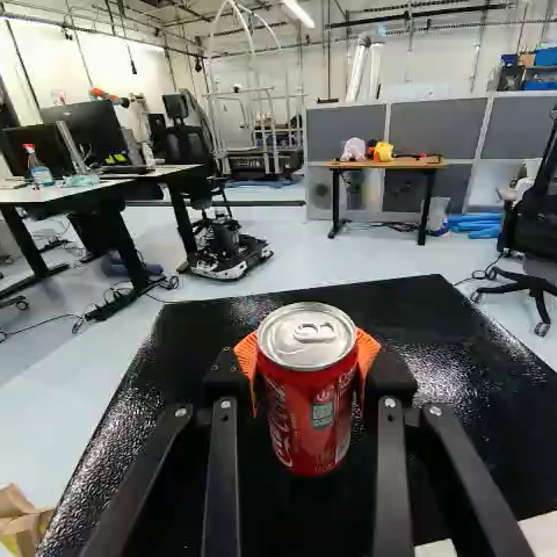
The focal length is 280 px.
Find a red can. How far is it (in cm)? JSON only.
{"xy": [306, 364], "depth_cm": 14.0}
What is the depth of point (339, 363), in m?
0.143
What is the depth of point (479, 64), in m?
5.797
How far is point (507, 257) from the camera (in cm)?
230.8
